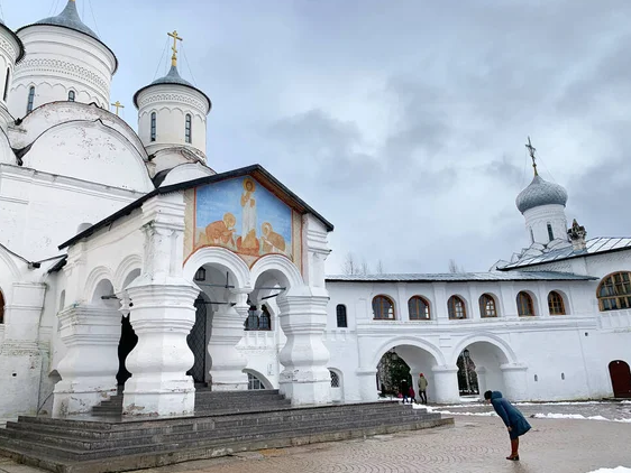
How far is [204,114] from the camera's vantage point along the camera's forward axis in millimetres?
22032

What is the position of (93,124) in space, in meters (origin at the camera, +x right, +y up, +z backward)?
(-6.86, 3.45, -16.30)

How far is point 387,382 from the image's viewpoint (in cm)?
3257

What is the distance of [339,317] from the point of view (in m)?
20.0

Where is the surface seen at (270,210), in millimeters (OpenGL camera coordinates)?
(-900, 520, -10451)

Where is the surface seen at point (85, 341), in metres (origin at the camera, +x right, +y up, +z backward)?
(-4.49, -2.05, -10.29)

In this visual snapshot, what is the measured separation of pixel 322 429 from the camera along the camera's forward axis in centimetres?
854

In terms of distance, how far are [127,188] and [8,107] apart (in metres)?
6.17

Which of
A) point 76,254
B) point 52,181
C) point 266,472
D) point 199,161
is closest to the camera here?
point 266,472

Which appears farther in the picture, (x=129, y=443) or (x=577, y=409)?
(x=577, y=409)

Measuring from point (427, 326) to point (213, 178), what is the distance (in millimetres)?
13350

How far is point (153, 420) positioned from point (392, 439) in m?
3.74

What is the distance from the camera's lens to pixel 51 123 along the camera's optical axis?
1682cm

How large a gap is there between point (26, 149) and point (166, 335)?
976 cm

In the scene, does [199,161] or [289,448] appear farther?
[199,161]

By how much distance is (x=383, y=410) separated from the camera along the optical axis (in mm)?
10026

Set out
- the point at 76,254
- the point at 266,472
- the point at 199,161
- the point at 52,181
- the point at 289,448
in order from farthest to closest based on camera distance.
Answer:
the point at 199,161
the point at 52,181
the point at 76,254
the point at 289,448
the point at 266,472

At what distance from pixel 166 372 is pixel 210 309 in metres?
4.14

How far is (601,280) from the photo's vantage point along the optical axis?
21522mm

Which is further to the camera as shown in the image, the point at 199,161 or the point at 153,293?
the point at 199,161

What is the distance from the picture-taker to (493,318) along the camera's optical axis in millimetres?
20897

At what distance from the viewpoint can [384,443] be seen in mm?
8093

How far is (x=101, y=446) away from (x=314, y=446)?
300cm
